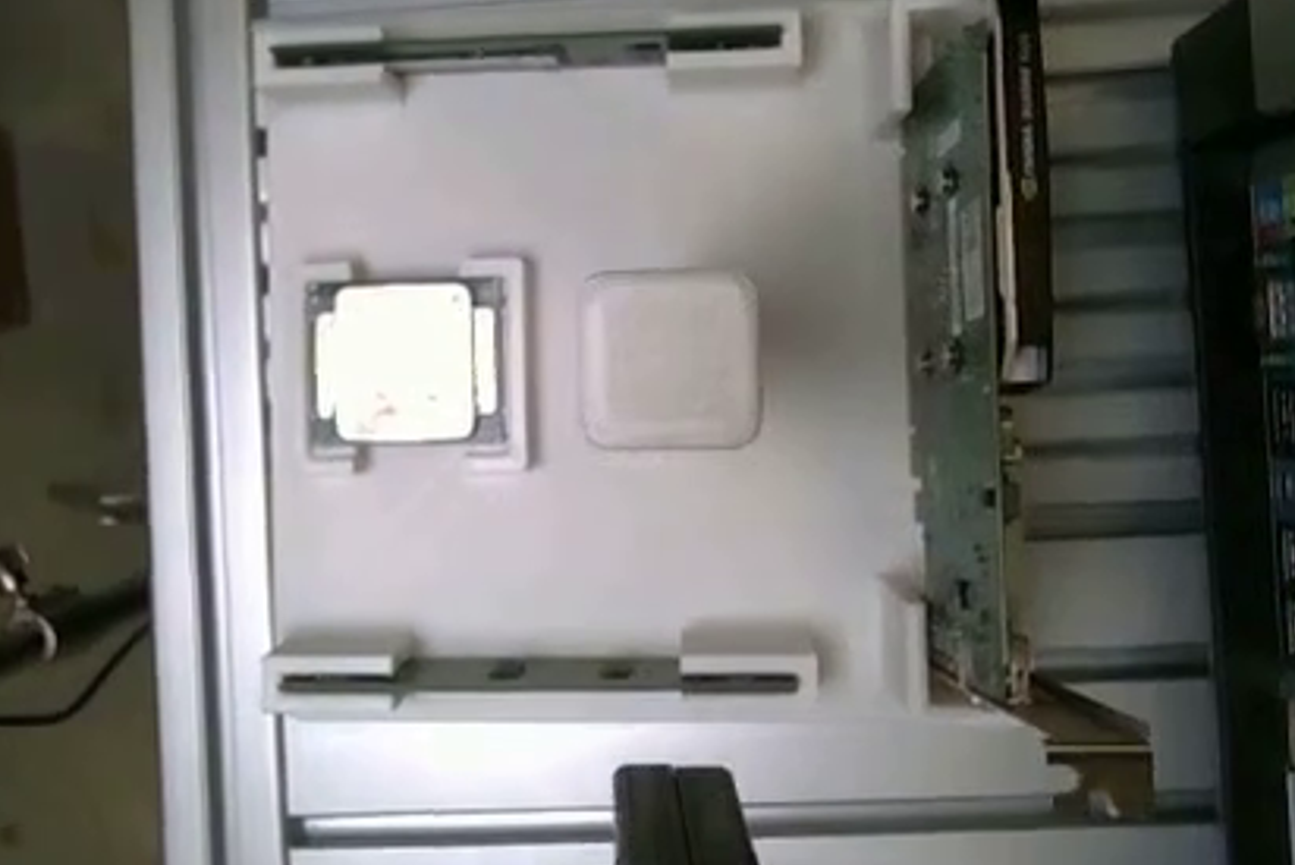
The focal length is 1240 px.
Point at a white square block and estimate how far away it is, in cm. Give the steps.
Pixel: (671, 338)
Opposite edges: (671, 272), (671, 448)
Apparent size = 448 - 272 = 176 px
Actual size ≈ 2.8 cm
Distance = focal length × actual size / apparent size = 1240 × 2.8 / 176 = 19.7 cm
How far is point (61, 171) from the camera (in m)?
1.27
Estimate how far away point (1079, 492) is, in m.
0.34
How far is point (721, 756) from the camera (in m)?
0.35
